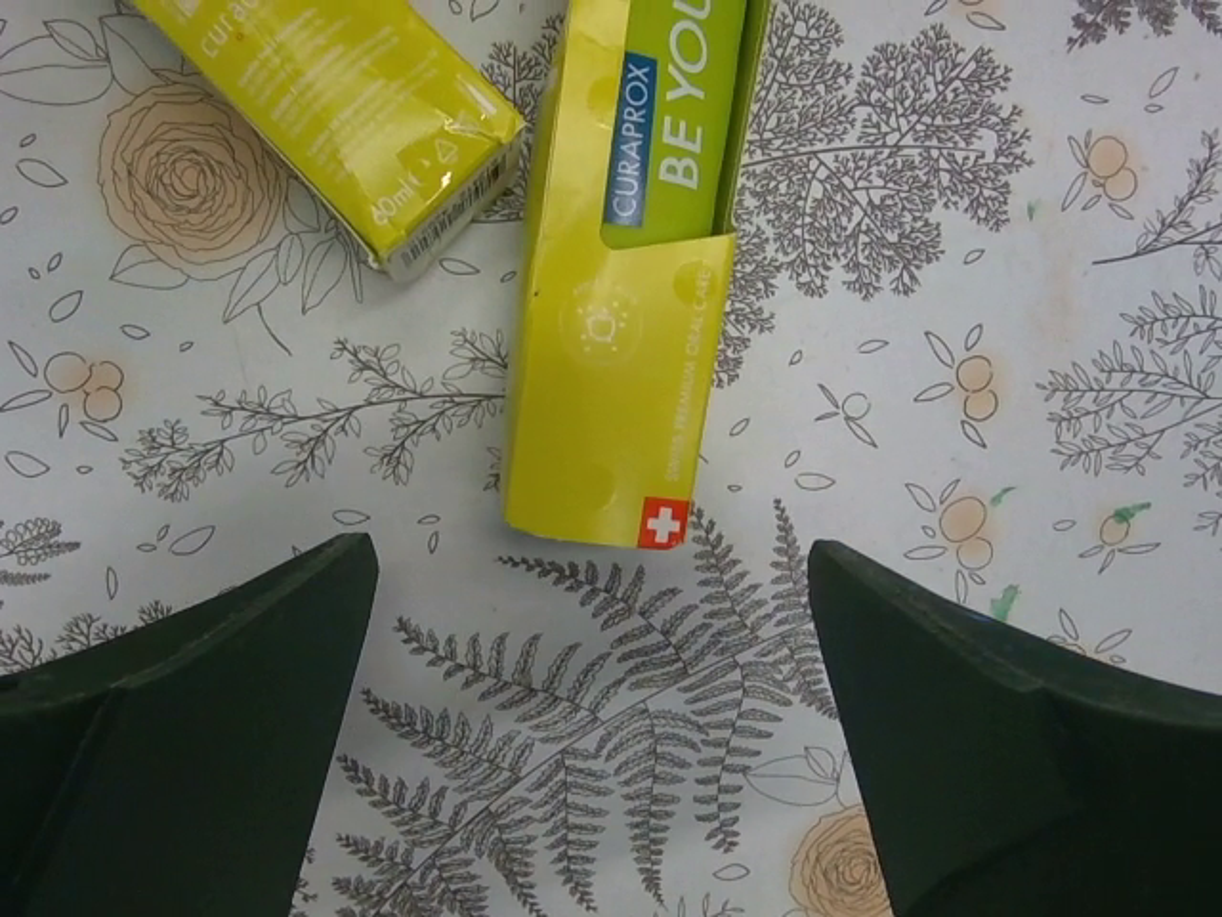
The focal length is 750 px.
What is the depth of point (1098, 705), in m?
0.07
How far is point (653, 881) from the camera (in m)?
0.19
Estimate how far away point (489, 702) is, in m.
0.18
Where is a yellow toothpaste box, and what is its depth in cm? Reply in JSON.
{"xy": [621, 325], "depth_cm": 14.1}
